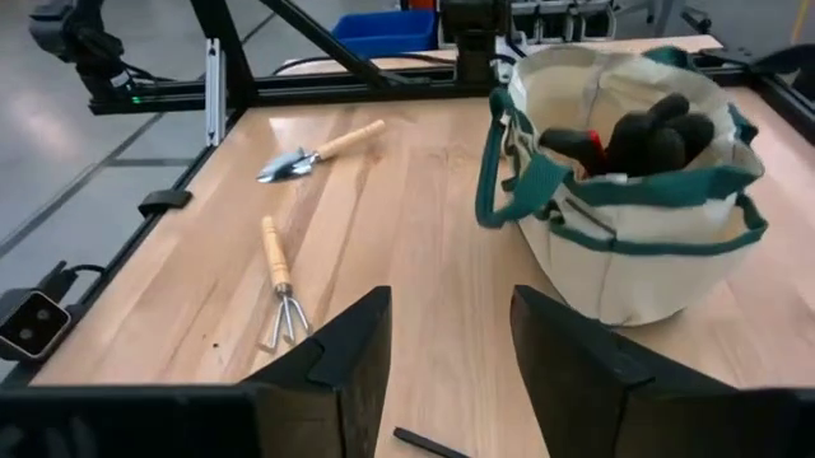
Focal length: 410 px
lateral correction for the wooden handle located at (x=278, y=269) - Left
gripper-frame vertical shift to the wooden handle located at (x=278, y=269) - Down 110 millimetres
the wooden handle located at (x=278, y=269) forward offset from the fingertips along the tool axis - 247 millimetres
